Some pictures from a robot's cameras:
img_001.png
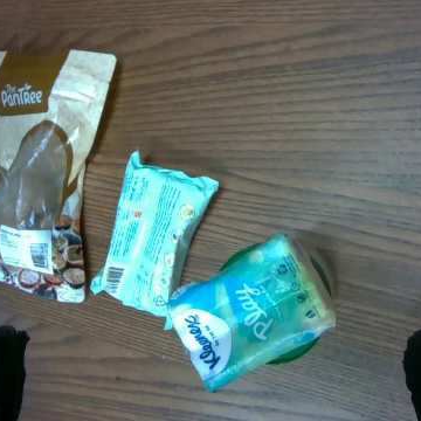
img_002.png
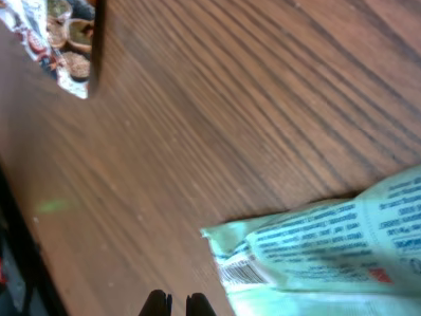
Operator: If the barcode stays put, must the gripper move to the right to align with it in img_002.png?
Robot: yes
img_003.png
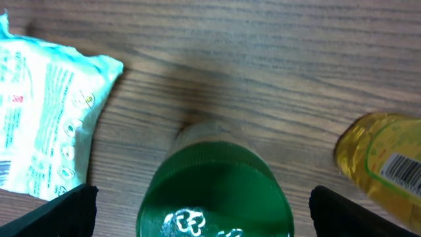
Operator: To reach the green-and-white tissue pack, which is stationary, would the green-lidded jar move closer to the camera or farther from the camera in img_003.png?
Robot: farther
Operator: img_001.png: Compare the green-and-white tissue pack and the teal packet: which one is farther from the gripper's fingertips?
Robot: the teal packet
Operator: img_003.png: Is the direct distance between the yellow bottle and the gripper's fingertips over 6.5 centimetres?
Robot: yes
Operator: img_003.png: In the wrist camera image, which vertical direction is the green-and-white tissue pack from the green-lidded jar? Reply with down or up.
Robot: up
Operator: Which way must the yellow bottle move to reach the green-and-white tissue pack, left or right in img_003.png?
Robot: left
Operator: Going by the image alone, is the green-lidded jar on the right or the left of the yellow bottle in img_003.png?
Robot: left
